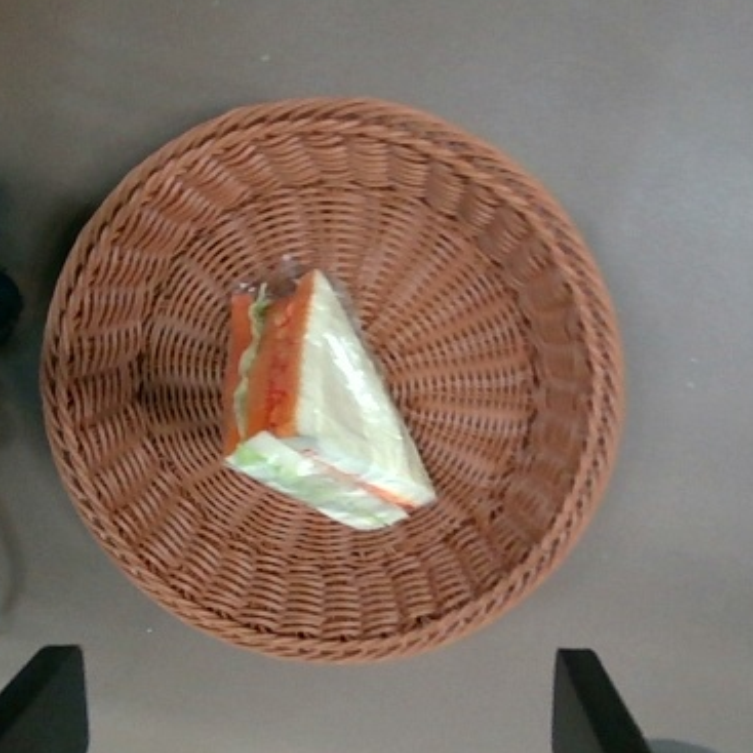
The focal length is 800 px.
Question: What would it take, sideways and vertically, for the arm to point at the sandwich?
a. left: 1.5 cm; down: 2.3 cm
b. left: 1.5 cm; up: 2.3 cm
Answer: b

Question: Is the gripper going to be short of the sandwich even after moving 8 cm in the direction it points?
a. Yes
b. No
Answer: a

